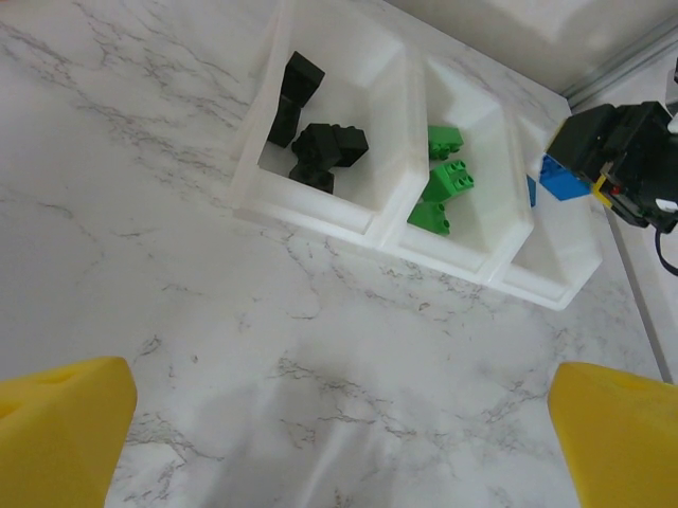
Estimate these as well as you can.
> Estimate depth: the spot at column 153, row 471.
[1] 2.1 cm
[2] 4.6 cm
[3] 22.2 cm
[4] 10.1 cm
[3] 22.2 cm
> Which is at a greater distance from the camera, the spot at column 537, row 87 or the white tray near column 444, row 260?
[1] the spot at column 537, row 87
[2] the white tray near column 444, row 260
[1] the spot at column 537, row 87
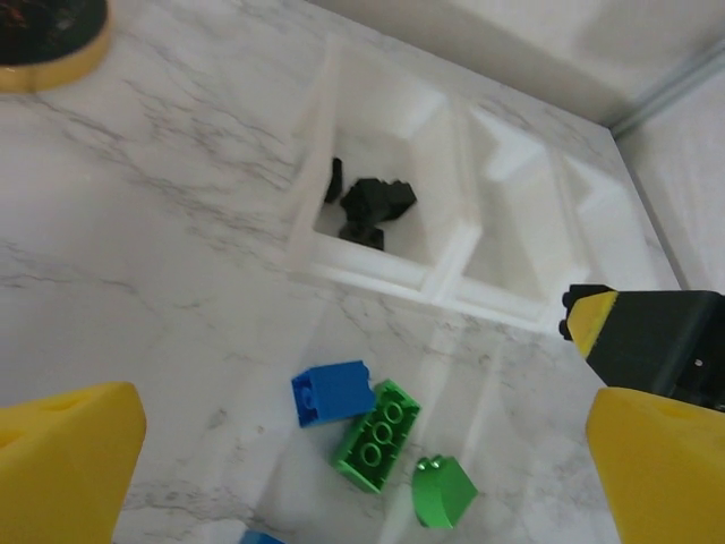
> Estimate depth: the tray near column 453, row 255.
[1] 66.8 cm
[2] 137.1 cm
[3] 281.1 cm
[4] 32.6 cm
[4] 32.6 cm
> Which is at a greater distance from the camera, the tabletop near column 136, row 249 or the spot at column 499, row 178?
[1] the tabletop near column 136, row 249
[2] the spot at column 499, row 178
[2] the spot at column 499, row 178
